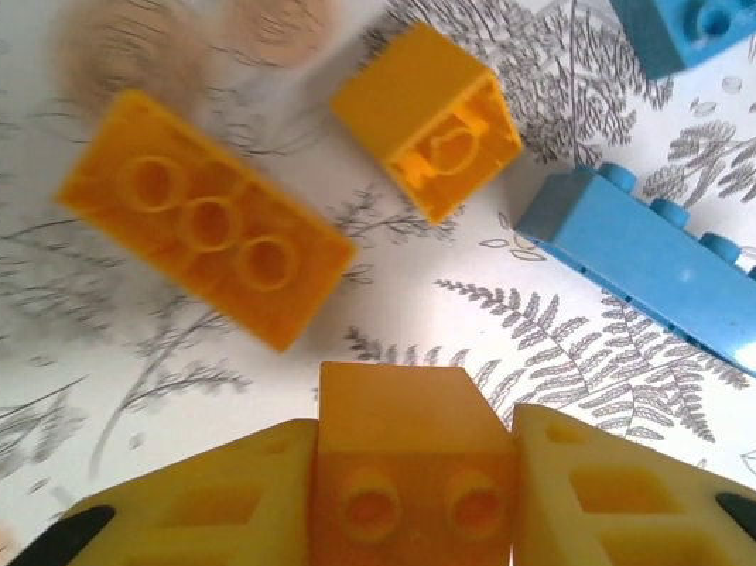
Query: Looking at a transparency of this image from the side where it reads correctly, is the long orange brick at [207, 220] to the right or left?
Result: left
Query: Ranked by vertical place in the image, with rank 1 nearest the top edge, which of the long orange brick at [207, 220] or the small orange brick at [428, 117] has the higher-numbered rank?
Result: the long orange brick
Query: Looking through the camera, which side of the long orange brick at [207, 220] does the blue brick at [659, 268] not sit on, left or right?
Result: left
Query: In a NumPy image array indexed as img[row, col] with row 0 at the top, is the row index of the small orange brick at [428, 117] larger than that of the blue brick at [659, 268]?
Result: no
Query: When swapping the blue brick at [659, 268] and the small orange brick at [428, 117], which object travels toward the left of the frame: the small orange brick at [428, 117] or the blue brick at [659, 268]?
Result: the blue brick
